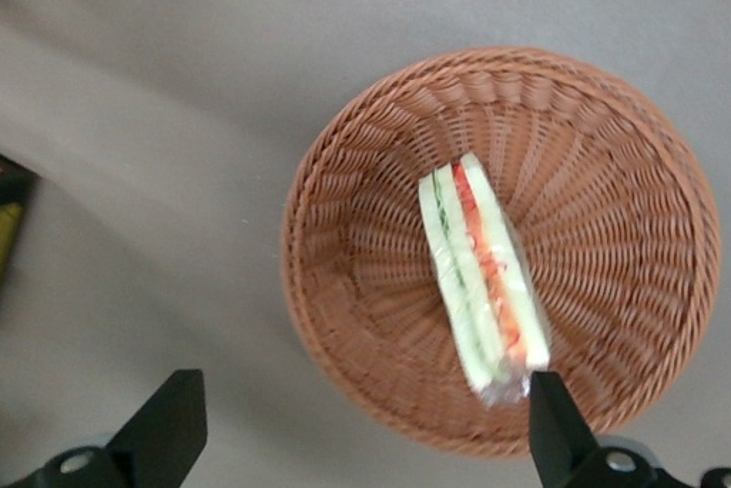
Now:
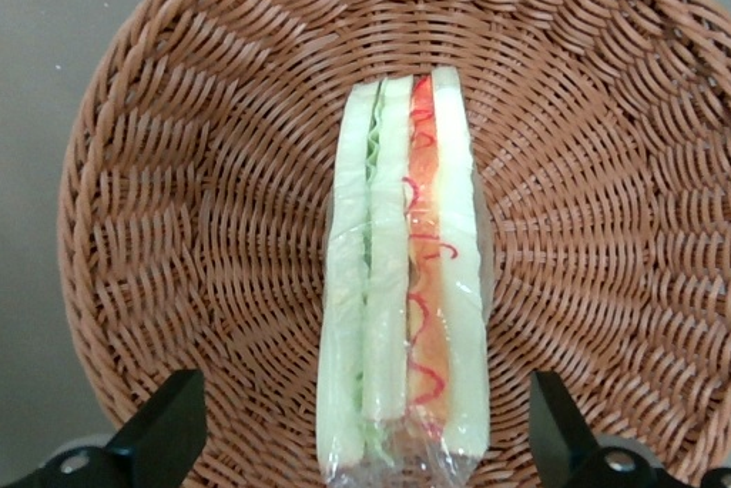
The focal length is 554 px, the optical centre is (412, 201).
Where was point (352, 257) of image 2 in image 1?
[454, 286]
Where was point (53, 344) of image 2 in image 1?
[296, 376]
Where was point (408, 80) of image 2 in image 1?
[448, 168]
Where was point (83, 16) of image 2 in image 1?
[247, 185]
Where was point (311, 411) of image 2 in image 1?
[458, 368]
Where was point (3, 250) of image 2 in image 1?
[250, 331]
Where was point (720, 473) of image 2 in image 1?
on the gripper
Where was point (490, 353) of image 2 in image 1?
[556, 301]
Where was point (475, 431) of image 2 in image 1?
[541, 353]
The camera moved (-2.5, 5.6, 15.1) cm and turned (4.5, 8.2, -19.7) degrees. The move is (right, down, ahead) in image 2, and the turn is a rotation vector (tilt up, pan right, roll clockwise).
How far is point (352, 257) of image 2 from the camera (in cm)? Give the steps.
In image 1: (454, 286)
Lens distortion: small
Corrected for the turn = (454, 286) rotated by (-4.5, -8.2, 19.7) degrees = (337, 327)
Parallax in y = 327 - 257 = 70 px
Pixels from centre = 327 - 201 = 126 px
Depth = (focal length * move down - pixels from centre * move ahead) / parallax = (554 * 5.6 - 126 * 15.1) / 70 = (3102.4 - 1902.6) / 70 = 1199.8 / 70 = 17.1 cm
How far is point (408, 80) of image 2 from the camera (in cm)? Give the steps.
In image 1: (448, 168)
Lens distortion: small
Corrected for the turn = (448, 168) rotated by (-4.5, -8.2, 19.7) degrees = (372, 211)
Parallax in y = 211 - 80 = 131 px
Pixels from centre = 211 - 201 = 10 px
Depth = (focal length * move down - pixels from centre * move ahead) / parallax = (554 * 5.6 - 10 * 15.1) / 131 = (3102.4 - 151) / 131 = 2951.4 / 131 = 22.5 cm
